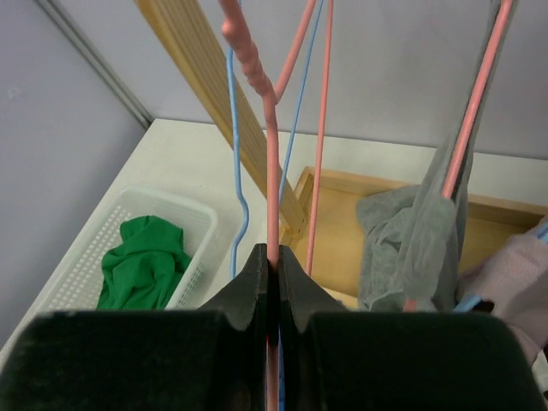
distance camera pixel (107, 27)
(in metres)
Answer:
0.699
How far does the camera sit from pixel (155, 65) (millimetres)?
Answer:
756
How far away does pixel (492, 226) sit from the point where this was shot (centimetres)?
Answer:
55.7
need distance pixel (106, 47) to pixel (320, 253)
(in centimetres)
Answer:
66.7
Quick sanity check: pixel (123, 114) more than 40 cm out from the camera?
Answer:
Yes
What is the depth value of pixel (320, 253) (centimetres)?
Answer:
61.7
